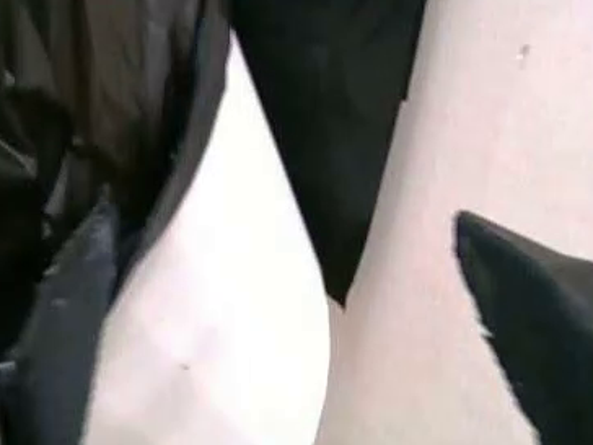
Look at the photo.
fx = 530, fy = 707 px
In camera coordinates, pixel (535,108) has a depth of 0.324 m.
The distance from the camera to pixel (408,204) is 0.367 m.
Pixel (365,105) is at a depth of 0.330 m.
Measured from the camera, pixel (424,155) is 0.355 m away.
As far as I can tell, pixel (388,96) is 0.325 m from the camera.
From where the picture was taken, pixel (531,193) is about 0.337 m away.
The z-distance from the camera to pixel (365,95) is 0.329 m.
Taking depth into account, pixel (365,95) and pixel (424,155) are 0.054 m apart.
